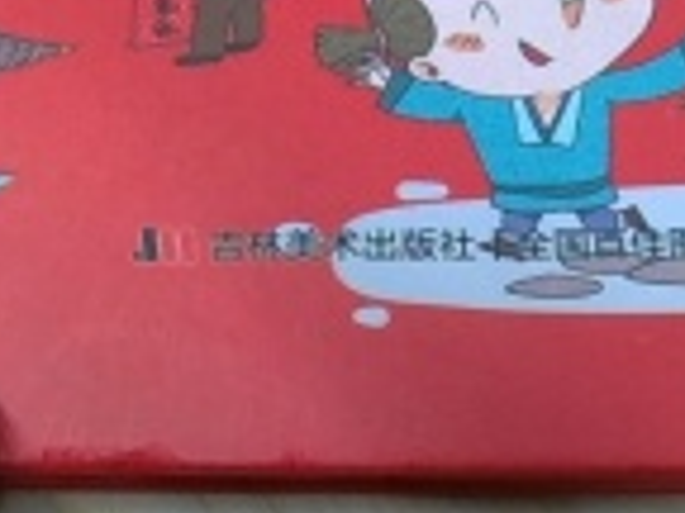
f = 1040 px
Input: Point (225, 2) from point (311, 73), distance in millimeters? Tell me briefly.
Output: Looks like 12 mm.
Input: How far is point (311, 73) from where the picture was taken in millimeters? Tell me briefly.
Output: Point (311, 73) sits about 101 mm away.
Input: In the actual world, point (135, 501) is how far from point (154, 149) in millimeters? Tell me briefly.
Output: The distance is about 33 mm.
